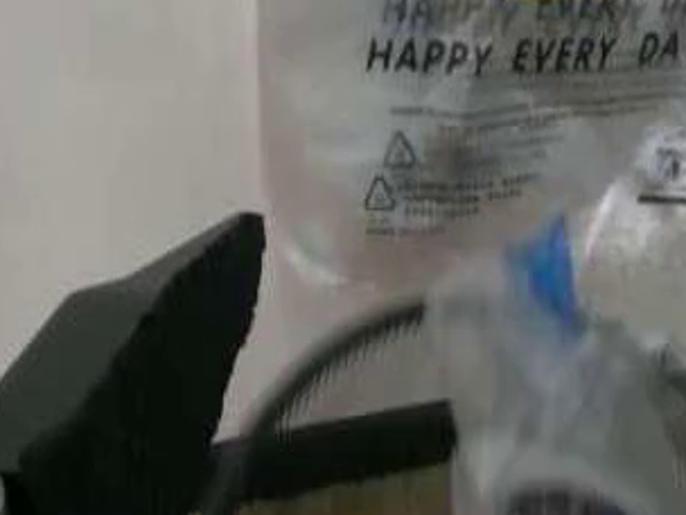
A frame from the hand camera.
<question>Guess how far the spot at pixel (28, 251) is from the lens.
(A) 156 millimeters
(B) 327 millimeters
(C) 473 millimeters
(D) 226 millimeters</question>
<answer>(C)</answer>
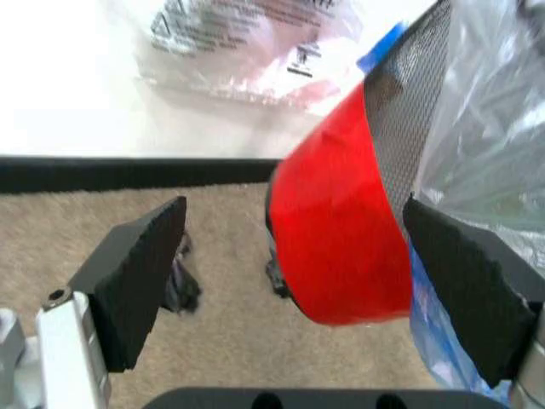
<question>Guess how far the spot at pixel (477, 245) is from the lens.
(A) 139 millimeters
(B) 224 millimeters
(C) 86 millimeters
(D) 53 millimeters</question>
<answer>(C)</answer>
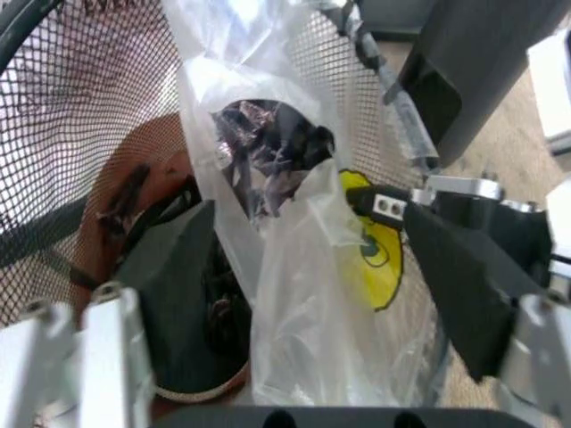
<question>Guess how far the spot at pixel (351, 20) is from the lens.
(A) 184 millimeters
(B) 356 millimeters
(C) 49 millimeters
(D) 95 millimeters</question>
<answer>(A)</answer>
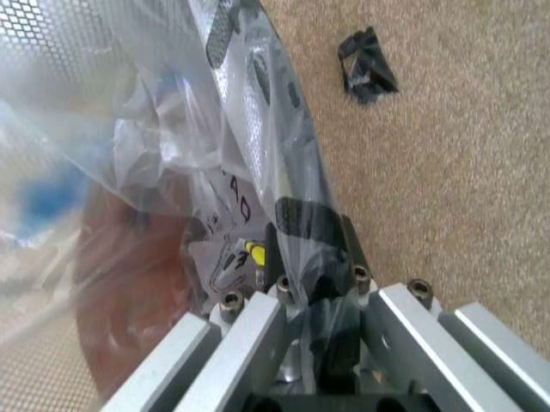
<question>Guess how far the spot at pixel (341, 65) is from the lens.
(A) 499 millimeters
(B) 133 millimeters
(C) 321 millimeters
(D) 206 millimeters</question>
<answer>(C)</answer>
